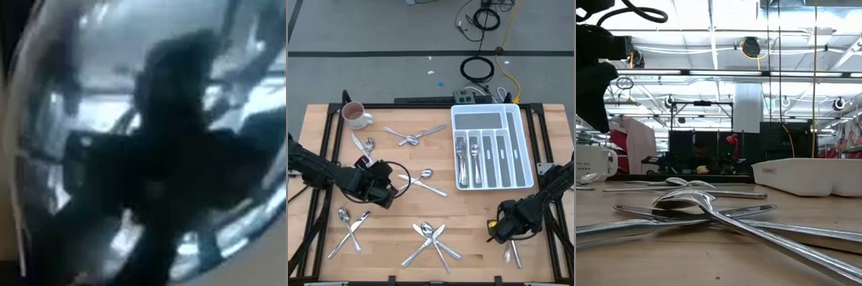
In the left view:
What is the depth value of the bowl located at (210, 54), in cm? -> Roughly 7.9 centimeters.
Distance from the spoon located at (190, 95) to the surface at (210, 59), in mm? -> Roughly 5 millimeters.
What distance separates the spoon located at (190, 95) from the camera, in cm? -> Roughly 8.0 centimeters.
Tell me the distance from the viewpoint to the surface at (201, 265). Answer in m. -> Roughly 0.089 meters.
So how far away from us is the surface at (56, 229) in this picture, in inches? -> Roughly 3.3 inches.
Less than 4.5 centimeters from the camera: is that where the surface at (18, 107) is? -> No.
